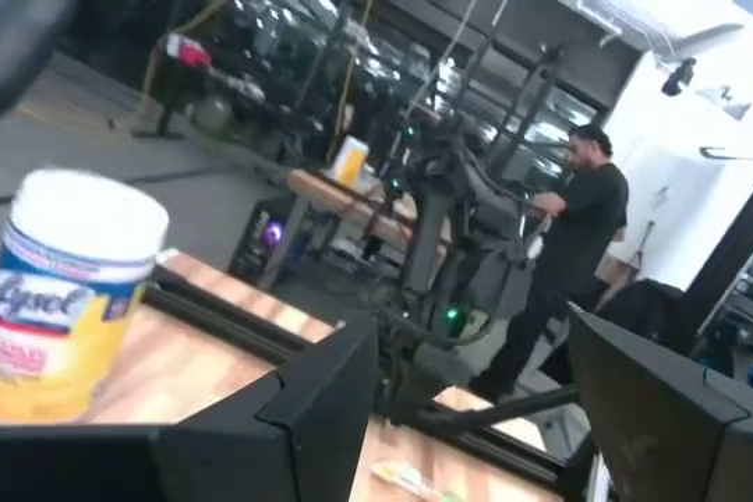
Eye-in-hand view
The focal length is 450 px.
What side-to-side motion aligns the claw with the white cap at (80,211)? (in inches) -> About 11.4 in to the left, I think.
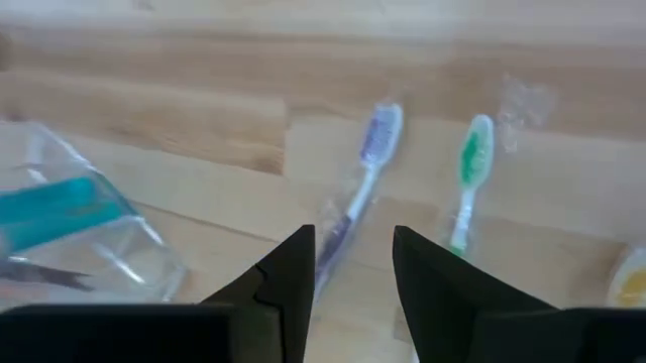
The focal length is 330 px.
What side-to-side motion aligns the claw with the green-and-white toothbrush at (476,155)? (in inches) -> About 2.5 in to the right, I think.
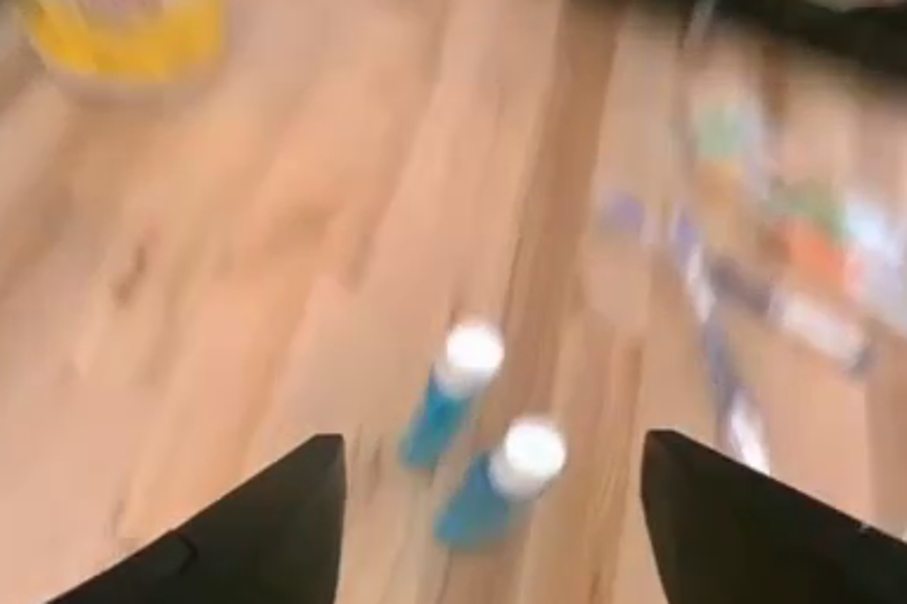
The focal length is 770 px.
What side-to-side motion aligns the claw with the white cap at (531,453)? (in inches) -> About 0.9 in to the right, I think.
